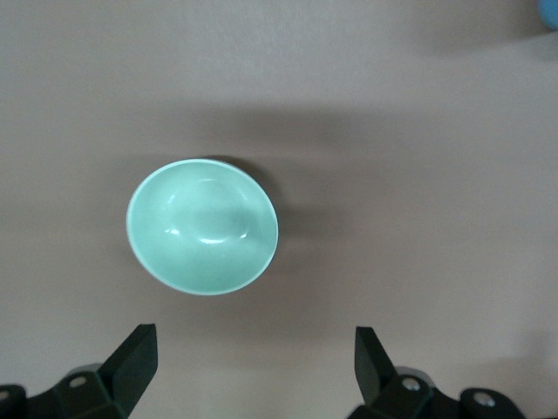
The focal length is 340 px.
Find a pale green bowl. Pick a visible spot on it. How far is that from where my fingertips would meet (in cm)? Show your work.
Where the fingertips would meet: at (259, 333), depth ≈ 16.4 cm
Pale green bowl: at (202, 229), depth ≈ 35.2 cm
Forward = object depth − fingertip depth = 35.2 − 16.4 = 18.8 cm
Right of the fingertips ≈ -7.1 cm
Down from the fingertips ≈ -4.1 cm
Total distance = √(forward² + right² + down²) = √(18.8² + (-7.1)² + (-4.1)²) = 20.5 cm
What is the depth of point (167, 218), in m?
0.336
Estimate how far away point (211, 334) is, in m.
0.415
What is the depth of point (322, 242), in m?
0.367
